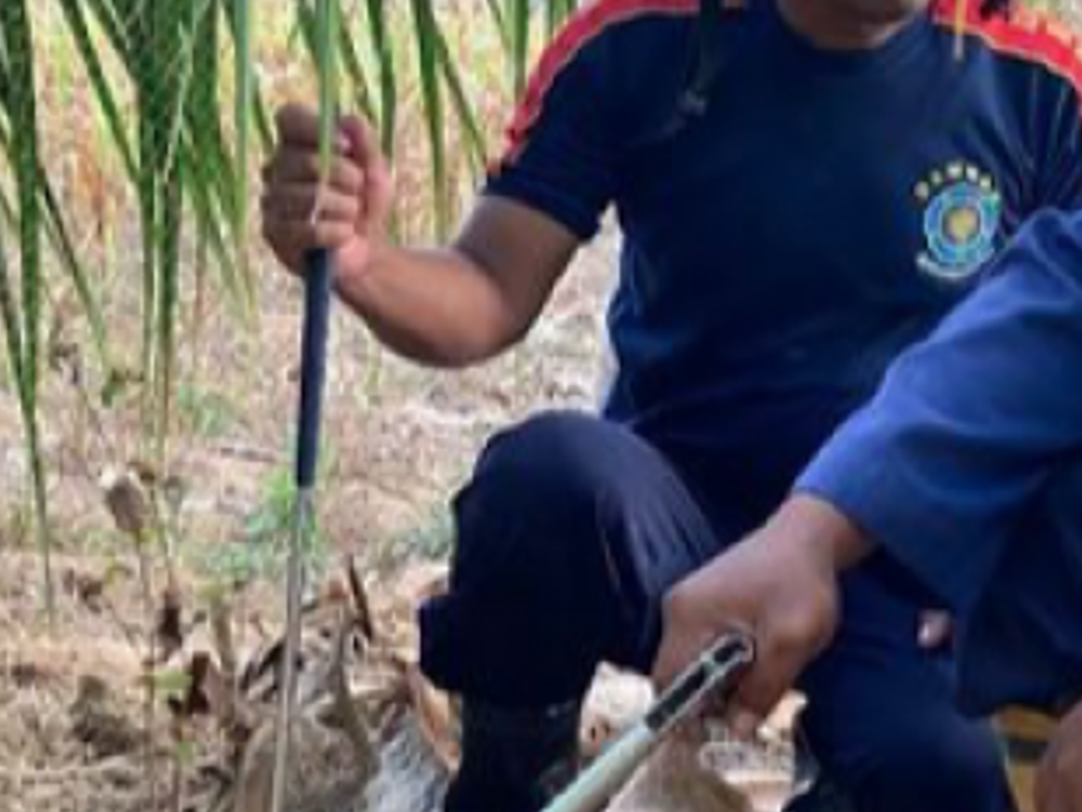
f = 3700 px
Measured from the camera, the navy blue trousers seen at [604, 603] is 3.087 m away.
